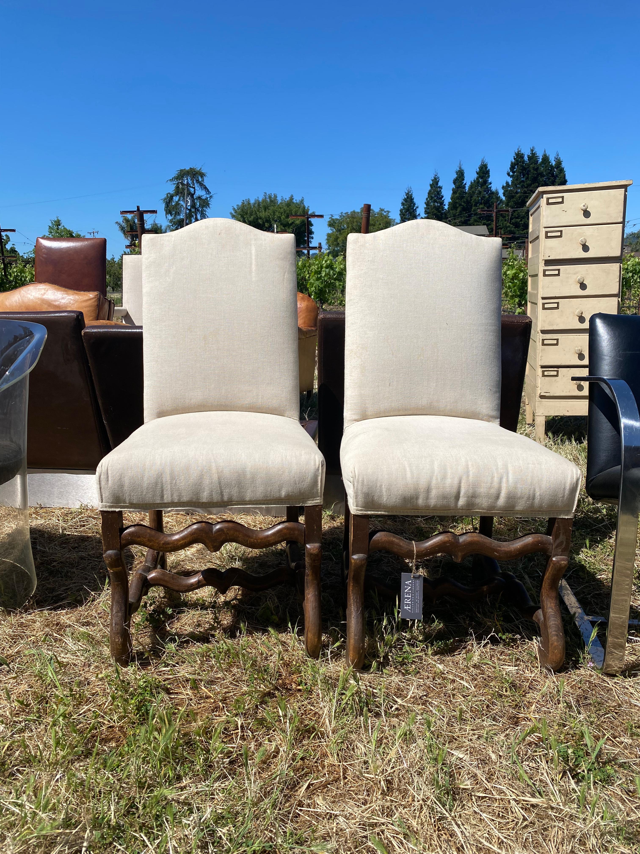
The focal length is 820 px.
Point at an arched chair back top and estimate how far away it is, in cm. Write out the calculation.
Location: (421, 324)
Endpoints: (420, 414), (425, 219)
Size in pixels = sqrt((425 - 420)^2 + (414 - 219)^2) = 195 px
Real size ≈ 50.8 cm
Depth = focal length * real size / size in pixels = 820 * 50.8 / 195 = 213.6 cm
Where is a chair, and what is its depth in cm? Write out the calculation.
Location: (439, 421)
Endpoints: (398, 226), (542, 663)
Size in pixels = sqrt((542 - 398)^2 + (663 - 226)^2) = 460 px
Real size ≈ 119.1 cm
Depth = focal length * real size / size in pixels = 820 * 119.1 / 460 = 212.3 cm
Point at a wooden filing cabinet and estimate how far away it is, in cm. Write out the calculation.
Location: (568, 289)
Endpoints: (543, 440), (586, 183)
Size in pixels = sqrt((586 - 543)^2 + (440 - 183)^2) = 261 px
Real size ≈ 117.1 cm
Depth = focal length * real size / size in pixels = 820 * 117.1 / 261 = 367.9 cm
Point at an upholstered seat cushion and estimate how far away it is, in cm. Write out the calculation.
Location: (453, 470)
Endpoints: (340, 458), (579, 483)
Size in pixels = sqrt((579 - 340)^2 + (483 - 458)^2) = 240 px
Real size ≈ 53.1 cm
Depth = focal length * real size / size in pixels = 820 * 53.1 / 240 = 181.4 cm
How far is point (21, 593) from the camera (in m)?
2.182
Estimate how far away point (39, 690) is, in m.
1.837
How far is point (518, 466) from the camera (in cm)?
181.2
